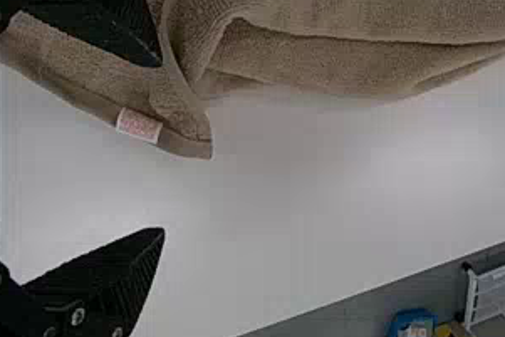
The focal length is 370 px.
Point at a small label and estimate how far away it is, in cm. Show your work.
Position in the image: (140, 124)
Endpoints: (118, 119), (159, 132)
Size in pixels = sqrt((159 - 118)**2 + (132 - 119)**2) = 43 px
Physical size ~ 2.7 cm
Distance from the camera = focal length * physical size / size in pixels = 370 * 2.7 / 43 = 23.2 cm
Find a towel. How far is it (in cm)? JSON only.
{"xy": [319, 5], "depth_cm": 23.7}
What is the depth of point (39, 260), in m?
0.28
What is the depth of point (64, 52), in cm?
23.0
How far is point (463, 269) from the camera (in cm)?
182.6
